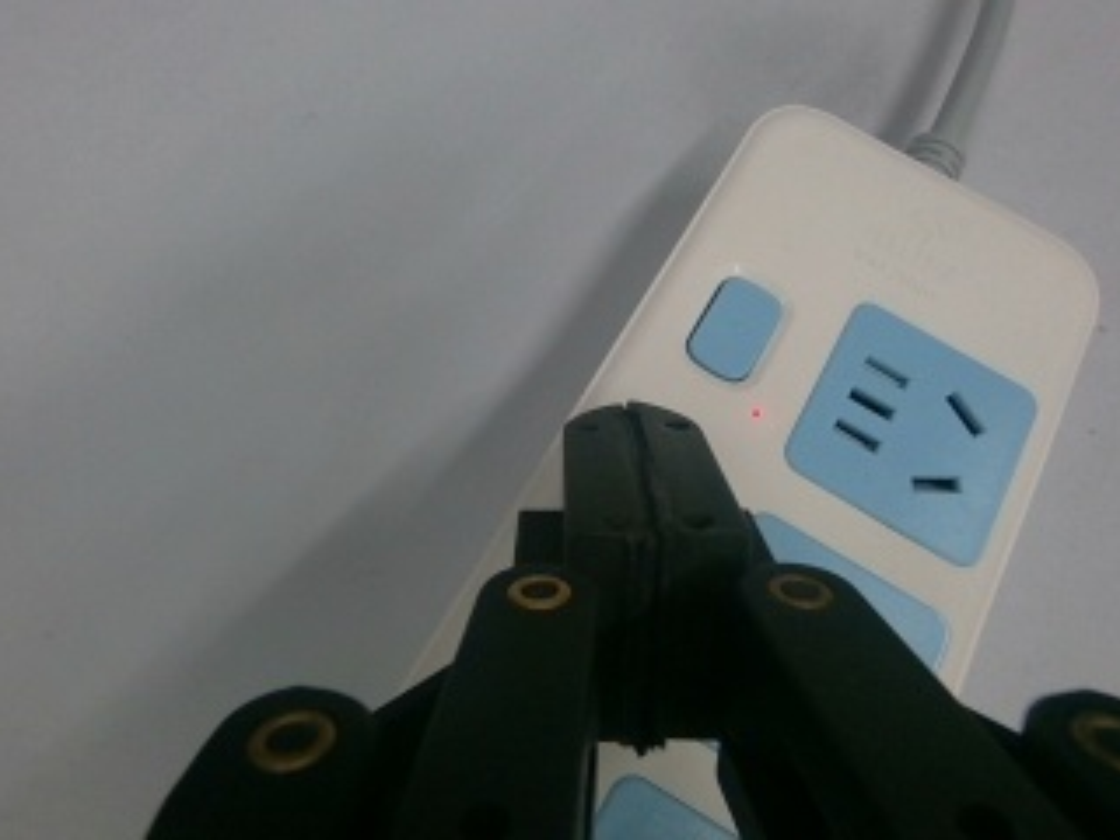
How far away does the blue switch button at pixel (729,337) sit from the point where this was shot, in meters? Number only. 0.124
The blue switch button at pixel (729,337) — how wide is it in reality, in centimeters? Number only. 1.1
